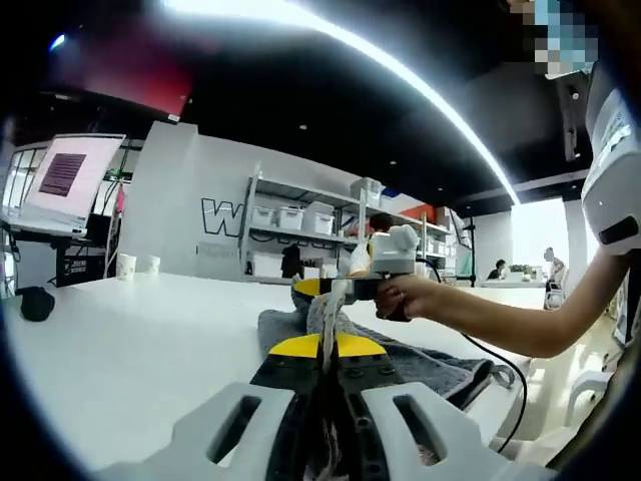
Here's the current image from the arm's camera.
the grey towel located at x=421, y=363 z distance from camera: 0.21 m
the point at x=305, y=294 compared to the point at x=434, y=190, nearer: The point at x=305, y=294
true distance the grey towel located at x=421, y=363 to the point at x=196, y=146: 3.32 m
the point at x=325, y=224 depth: 2.59 m
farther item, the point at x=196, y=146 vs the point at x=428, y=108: The point at x=196, y=146
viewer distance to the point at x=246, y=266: 2.51 m
